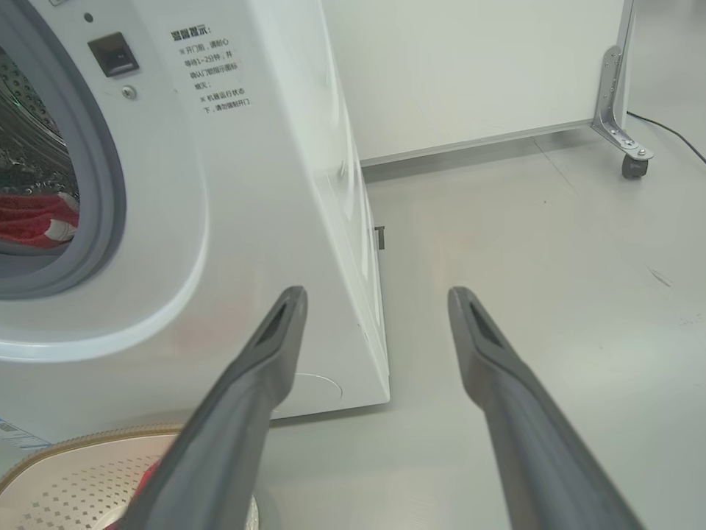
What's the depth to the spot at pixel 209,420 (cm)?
It's roughly 6.7cm from the lens.

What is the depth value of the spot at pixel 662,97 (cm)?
Looks like 106.2cm.

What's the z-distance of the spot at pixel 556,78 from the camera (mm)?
Roughly 826mm from the viewpoint.

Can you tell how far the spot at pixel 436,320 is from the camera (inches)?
Approximately 24.4in.

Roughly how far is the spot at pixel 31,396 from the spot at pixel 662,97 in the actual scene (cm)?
The distance is about 162.8cm.

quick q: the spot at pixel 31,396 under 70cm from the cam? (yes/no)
yes

